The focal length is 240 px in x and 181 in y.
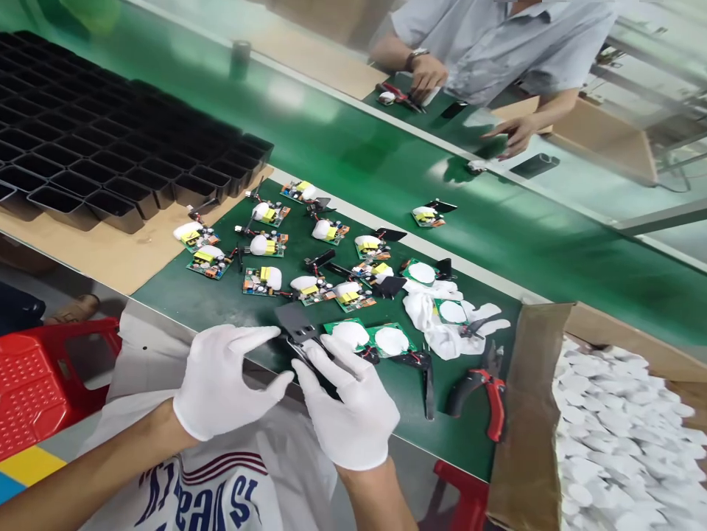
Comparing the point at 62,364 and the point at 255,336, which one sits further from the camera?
the point at 62,364

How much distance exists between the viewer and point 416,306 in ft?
1.432

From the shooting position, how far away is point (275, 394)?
0.829 ft

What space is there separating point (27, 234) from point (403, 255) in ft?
1.878

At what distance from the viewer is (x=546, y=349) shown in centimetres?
47.5

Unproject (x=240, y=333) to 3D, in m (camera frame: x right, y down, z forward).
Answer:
(-0.117, 0.098, 0.244)

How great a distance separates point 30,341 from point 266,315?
54.8cm

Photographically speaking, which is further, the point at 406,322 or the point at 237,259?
the point at 406,322

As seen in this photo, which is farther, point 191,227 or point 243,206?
point 243,206

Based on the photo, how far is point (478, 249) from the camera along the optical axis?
854 millimetres

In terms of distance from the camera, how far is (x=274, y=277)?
0.322 meters

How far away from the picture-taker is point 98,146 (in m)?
0.223

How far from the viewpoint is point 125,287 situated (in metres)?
0.225

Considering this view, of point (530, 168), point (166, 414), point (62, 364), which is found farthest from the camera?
point (530, 168)

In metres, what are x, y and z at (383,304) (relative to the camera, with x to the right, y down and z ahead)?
(0.039, 0.076, 0.414)

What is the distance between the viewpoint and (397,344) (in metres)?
0.370

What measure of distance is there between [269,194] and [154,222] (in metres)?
0.203

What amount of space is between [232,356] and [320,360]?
0.091 metres

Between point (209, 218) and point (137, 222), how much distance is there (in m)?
0.104

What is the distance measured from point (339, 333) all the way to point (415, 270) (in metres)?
0.197

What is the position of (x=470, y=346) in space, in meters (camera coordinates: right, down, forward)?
(0.158, 0.159, 0.464)

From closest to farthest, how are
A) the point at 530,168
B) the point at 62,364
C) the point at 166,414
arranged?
1. the point at 166,414
2. the point at 62,364
3. the point at 530,168

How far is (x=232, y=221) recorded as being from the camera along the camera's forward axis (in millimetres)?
342
